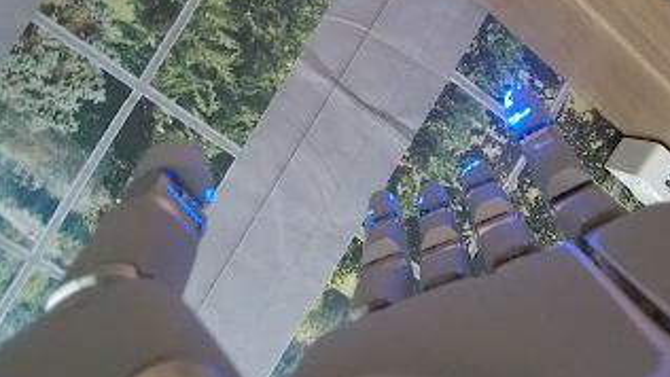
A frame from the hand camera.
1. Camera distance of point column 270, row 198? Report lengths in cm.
Depth: 53.9 cm.
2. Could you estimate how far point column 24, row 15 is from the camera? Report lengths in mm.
Close to 531 mm.
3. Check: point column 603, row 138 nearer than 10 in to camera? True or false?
false
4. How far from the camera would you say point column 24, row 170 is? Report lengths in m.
Close to 0.550 m.
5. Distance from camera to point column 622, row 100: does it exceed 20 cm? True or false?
true
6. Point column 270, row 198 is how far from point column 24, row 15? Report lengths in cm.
~28.6 cm
